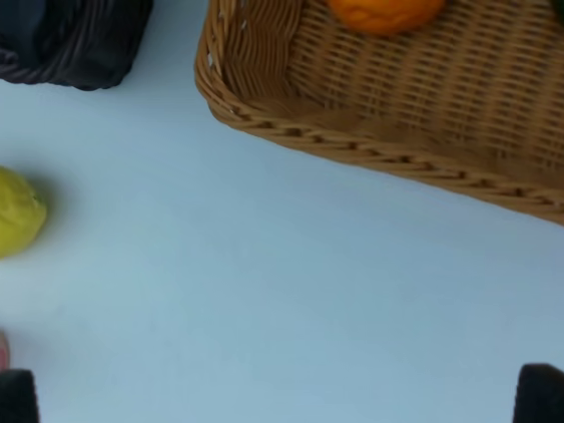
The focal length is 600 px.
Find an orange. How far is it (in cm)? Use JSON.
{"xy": [379, 17], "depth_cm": 29.8}
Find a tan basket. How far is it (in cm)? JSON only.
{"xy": [464, 105], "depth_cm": 32.2}
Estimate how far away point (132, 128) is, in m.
0.376
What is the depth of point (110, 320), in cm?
37.4
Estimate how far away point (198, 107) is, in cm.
36.8
